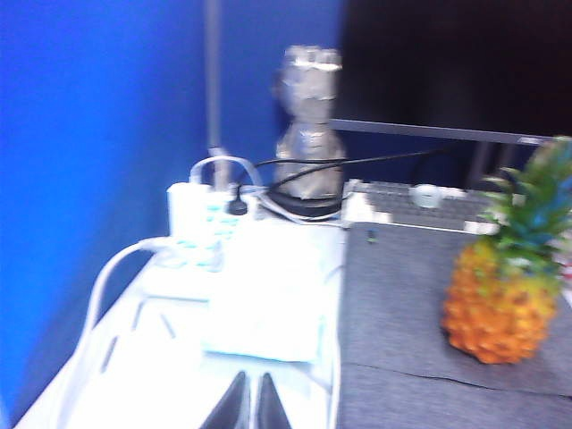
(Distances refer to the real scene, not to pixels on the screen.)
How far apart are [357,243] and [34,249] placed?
1.317 ft

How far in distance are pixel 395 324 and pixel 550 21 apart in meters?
0.47

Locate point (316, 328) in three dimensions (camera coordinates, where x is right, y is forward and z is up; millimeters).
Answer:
(22, 392, -109)

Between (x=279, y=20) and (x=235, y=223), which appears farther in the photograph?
(x=279, y=20)

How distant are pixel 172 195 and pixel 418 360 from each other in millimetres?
361

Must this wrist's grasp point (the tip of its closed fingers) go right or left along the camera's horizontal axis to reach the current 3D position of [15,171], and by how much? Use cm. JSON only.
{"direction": "left", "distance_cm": 19.7}

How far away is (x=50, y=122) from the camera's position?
13.23 inches

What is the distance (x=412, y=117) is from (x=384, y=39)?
0.393ft

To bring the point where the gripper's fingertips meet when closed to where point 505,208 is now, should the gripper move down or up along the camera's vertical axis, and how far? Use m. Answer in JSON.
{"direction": "up", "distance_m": 0.044}

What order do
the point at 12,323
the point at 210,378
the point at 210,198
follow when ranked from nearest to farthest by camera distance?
1. the point at 12,323
2. the point at 210,378
3. the point at 210,198

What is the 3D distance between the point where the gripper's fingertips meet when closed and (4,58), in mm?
301

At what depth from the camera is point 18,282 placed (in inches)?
12.59

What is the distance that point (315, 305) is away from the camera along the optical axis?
16.62 inches

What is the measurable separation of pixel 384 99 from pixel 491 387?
0.41 meters

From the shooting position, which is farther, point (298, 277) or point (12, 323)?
point (298, 277)

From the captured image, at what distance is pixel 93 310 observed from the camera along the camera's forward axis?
16.21 inches

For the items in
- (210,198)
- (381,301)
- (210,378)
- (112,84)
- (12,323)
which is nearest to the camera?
(12,323)

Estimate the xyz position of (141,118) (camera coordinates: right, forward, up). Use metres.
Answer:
(-0.187, 0.501, 0.120)

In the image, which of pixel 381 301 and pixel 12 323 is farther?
pixel 381 301

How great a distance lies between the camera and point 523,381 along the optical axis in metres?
0.38

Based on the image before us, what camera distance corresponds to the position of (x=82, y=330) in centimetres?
42.0

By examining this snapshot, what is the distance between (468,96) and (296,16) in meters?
0.32

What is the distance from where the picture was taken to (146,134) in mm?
521

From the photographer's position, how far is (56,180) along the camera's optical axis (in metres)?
0.35

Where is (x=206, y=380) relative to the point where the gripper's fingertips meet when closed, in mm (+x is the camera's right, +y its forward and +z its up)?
(-73, 291, -118)

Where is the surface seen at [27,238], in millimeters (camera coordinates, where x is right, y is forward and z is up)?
(-212, 325, -18)

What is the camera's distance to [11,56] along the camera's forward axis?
0.28m
